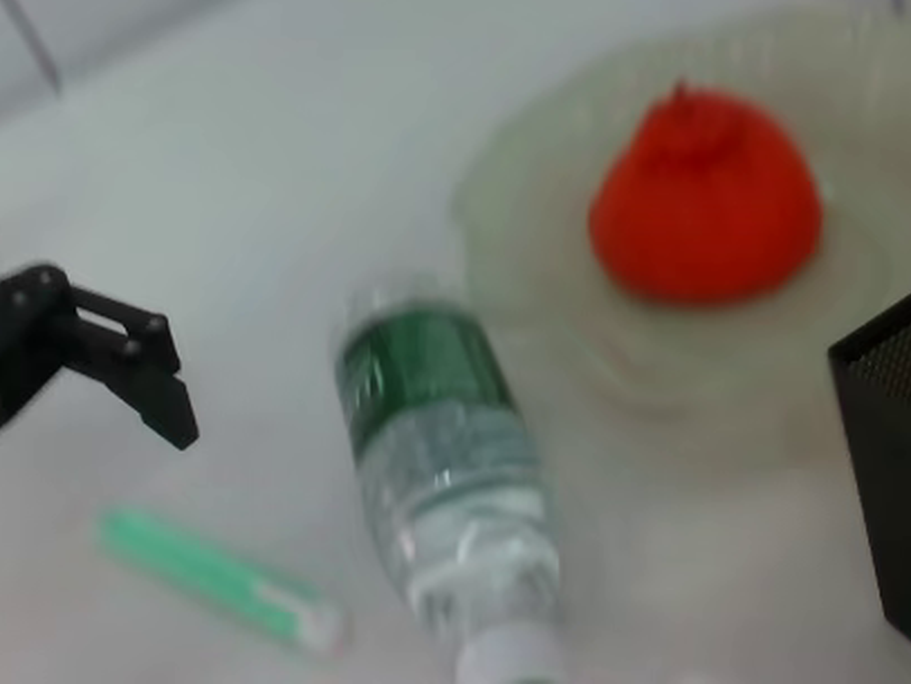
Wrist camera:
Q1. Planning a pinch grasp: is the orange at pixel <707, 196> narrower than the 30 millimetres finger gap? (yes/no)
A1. No

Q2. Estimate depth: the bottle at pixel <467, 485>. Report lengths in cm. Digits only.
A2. 41.2

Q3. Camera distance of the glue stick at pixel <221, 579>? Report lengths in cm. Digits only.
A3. 47.4

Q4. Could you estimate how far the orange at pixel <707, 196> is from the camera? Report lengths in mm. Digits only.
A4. 495

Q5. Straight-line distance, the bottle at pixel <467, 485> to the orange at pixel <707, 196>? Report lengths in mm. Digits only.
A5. 151

